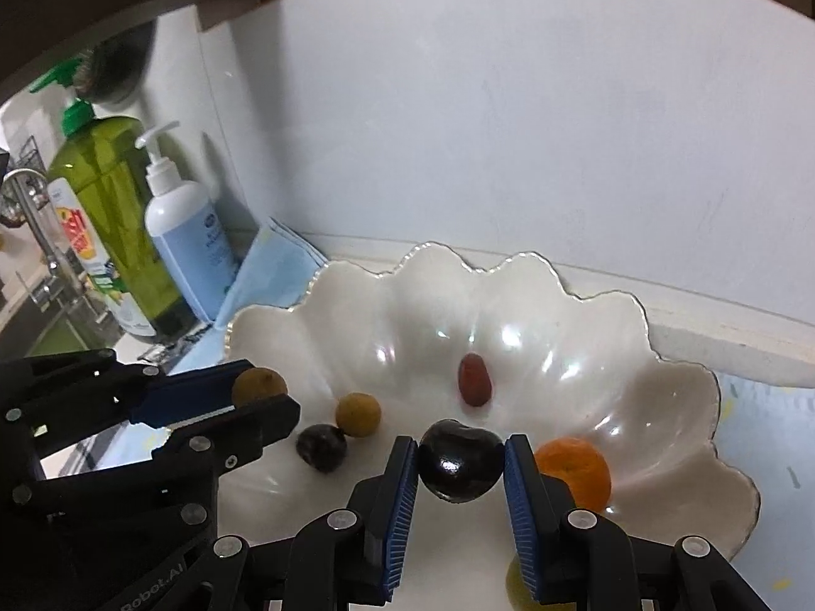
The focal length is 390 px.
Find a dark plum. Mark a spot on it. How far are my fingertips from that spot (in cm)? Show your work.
Where the fingertips would meet: at (463, 448), depth ≈ 12.9 cm
Dark plum: at (459, 467), depth ≈ 11.0 cm
Forward = object depth − fingertip depth = 11.0 − 12.9 = -1.9 cm
Right of the fingertips ≈ -0.2 cm
Down from the fingertips ≈ 0.1 cm
Straight-line distance = √(forward² + right² + down²) = √((-1.9)² + (-0.2)² + 0.1²) = 1.9 cm
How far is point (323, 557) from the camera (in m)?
0.064
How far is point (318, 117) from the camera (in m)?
0.204
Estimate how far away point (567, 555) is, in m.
0.071
